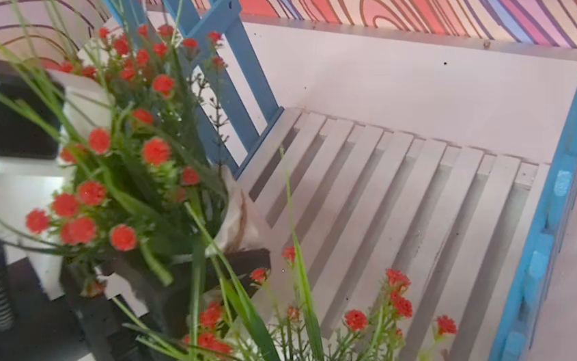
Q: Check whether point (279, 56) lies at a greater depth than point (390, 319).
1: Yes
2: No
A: 1
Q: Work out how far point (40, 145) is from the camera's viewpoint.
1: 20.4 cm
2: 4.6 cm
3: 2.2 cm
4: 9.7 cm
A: 1
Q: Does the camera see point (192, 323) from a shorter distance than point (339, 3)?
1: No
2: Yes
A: 2
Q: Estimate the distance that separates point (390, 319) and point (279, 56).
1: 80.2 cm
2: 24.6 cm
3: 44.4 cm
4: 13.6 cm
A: 3
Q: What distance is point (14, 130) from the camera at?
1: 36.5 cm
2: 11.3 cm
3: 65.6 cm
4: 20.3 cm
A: 4
